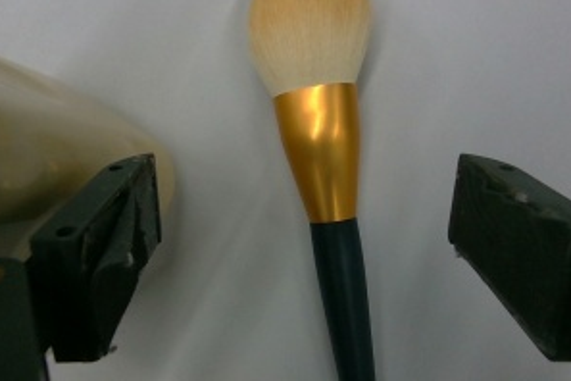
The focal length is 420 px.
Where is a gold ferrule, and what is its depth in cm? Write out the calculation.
Location: (316, 110)
Edges: (314, 88), (330, 220)
Span in the image = √((330 - 314)² + (220 - 88)²) = 133 px
Physical span ≈ 4.5 cm
Distance from the camera = focal length × physical span / span in the image = 420 × 4.5 / 133 = 14.2 cm
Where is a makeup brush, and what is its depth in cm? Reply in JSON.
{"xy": [310, 16], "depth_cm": 13.5}
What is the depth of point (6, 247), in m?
0.085
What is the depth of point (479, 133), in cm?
15.4
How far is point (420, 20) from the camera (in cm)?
16.0
